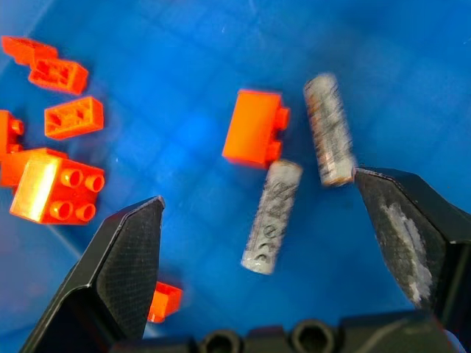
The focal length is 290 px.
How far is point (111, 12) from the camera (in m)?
0.19
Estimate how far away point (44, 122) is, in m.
0.18
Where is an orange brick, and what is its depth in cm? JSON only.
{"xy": [253, 137], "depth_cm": 13.0}
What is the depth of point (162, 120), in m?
0.16
